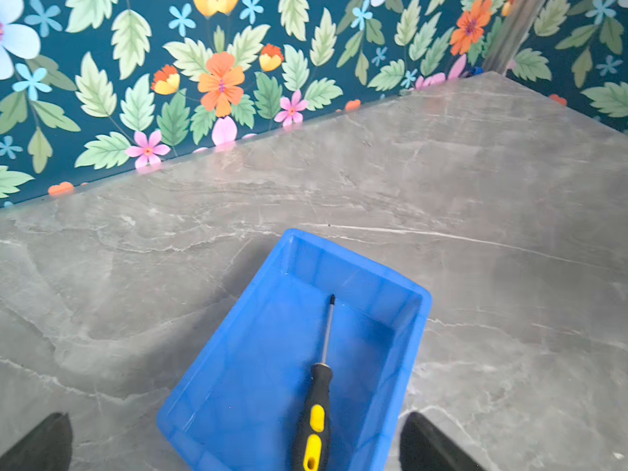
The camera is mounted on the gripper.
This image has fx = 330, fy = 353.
1. Distance from camera to the bin floor @ (x=244, y=395): does it exceed 600 millimetres?
No
2. Would you say the spot at pixel (x=351, y=209) is behind the screwdriver @ (x=314, y=421), depth-wise, from the camera's view?
Yes
3. Would the spot at pixel (x=116, y=273) be farther from the viewpoint than the spot at pixel (x=530, y=126)?
No
